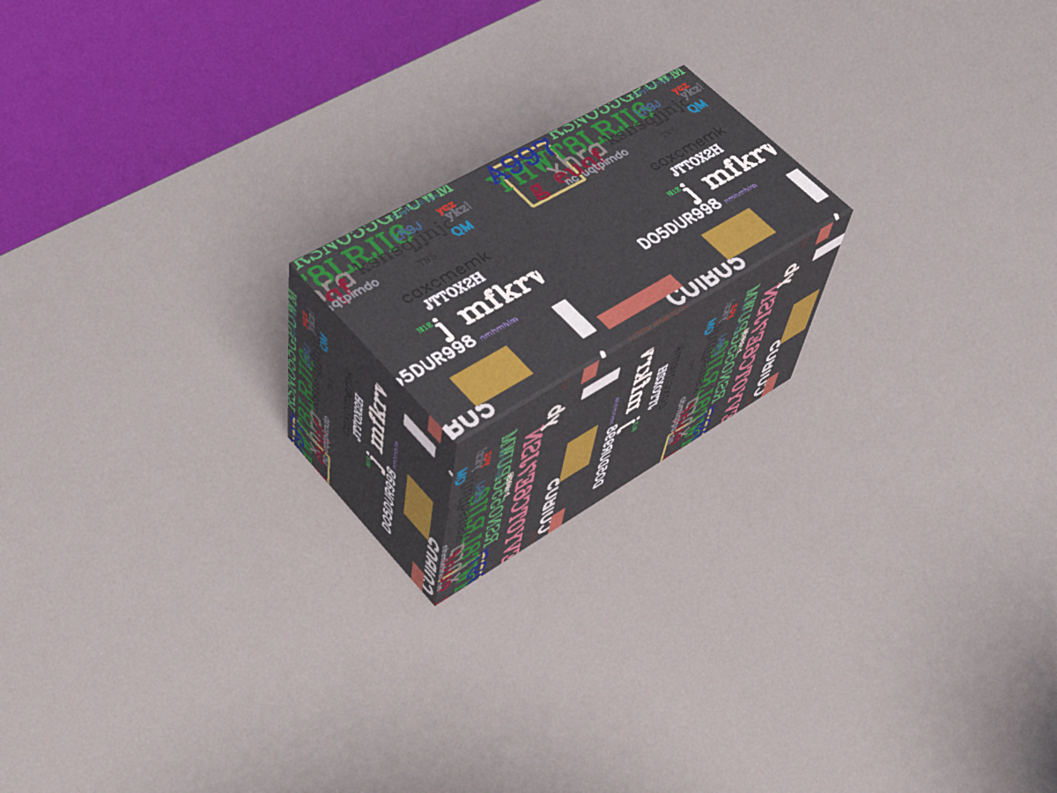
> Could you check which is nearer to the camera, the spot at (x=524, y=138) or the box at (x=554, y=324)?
The box at (x=554, y=324)
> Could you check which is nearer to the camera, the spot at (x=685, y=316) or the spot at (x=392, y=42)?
The spot at (x=685, y=316)
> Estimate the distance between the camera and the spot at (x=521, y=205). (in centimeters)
~43 centimeters
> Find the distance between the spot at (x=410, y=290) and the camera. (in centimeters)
~41 centimeters
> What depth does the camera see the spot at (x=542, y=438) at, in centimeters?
~41 centimeters
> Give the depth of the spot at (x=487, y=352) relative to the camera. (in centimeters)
~40 centimeters
